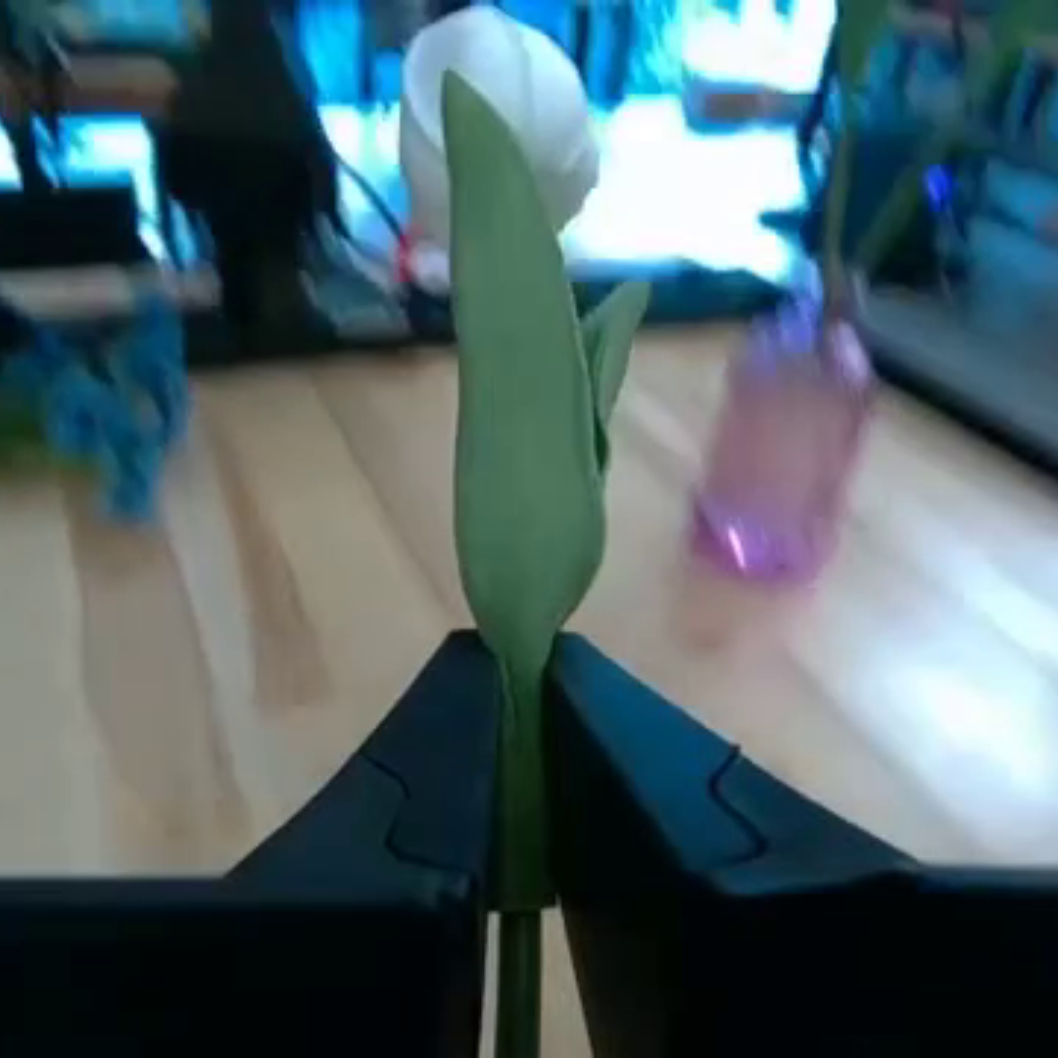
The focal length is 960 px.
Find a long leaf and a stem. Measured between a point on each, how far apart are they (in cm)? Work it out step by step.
Long leaf: at (527, 483), depth ≈ 10.5 cm
Stem: at (521, 924), depth ≈ 9.9 cm
Gap in the image plane ≈ 4.6 cm
Depth gap = 10.5 - 9.9 = 0.6 cm
Distance = √(gap in the image plane² + depth gap²) = √(4.6² + 0.6²) = 4.6 cm
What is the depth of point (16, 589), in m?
0.38
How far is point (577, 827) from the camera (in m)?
0.08
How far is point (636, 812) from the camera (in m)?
0.07
